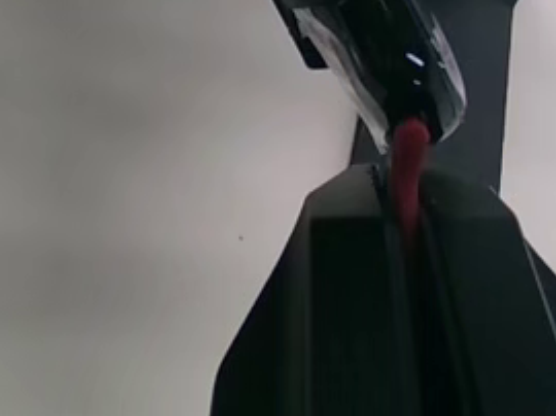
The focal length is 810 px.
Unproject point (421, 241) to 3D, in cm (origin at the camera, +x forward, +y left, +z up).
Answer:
(7.6, -1.3, -0.3)

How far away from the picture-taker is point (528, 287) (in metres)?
0.068

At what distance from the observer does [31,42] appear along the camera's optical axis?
0.166m

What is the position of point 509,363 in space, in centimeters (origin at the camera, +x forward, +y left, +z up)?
(6.3, -1.8, -1.2)

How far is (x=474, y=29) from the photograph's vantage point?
242 mm

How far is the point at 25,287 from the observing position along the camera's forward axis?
0.159 m

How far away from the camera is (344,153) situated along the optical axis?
0.209 metres

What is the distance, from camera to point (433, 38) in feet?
0.263

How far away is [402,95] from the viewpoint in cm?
8.1

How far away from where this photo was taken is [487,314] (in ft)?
0.217

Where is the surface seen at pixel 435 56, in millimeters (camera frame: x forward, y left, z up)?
(80, -16, 15)

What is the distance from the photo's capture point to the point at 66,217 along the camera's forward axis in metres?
0.165

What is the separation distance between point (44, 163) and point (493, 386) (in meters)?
0.122
